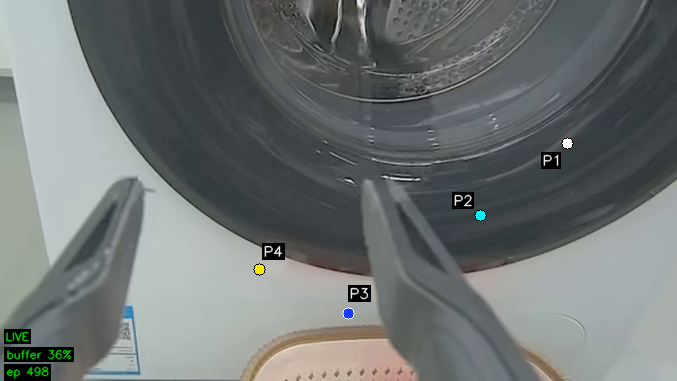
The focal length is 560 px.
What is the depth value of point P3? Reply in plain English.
21 inches.

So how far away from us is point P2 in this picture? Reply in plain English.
Point P2 sits about 18 inches away.

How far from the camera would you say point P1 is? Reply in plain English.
It's roughly 17 inches from the lens.

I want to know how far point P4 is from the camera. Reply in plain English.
It's roughly 20 inches from the lens.

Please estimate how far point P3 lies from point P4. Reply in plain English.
Looks like 4 inches.

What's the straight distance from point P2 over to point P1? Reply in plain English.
Estimated: 3 inches.

